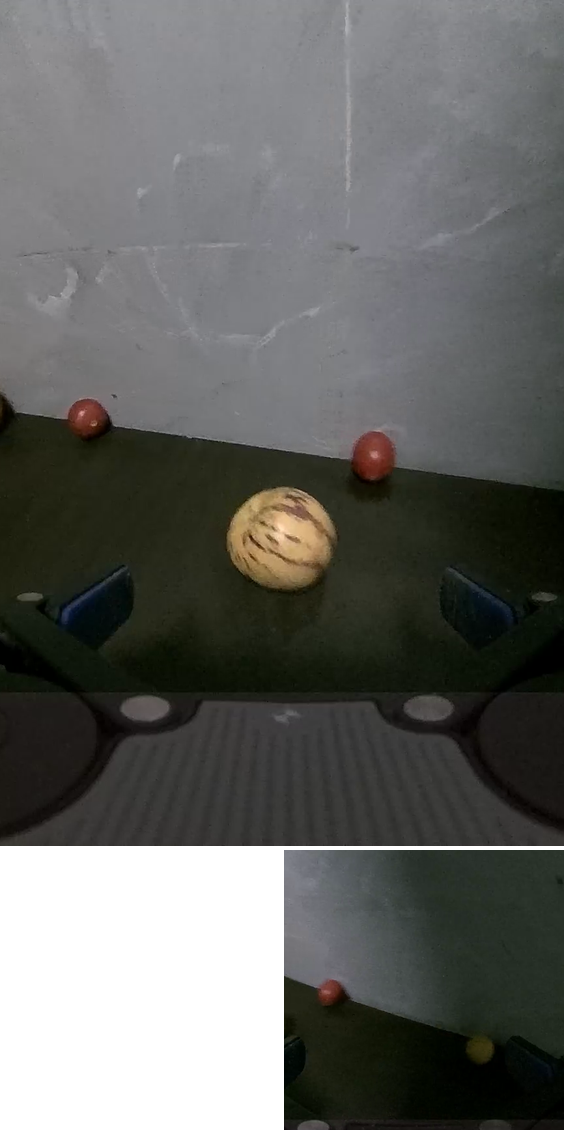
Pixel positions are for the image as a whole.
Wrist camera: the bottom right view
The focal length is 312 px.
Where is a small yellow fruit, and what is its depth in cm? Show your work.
Location: (479, 1049)
Endpoints: (480, 1035), (480, 1065)
Span in pixels = 1065 - 1035 = 30 px
True span ≈ 2.6 cm
Depth = focal length · true span / span in pixels = 312 · 2.6 / 30 = 27.0 cm
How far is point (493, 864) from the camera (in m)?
0.18
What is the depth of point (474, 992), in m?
0.27
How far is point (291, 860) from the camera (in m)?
0.28
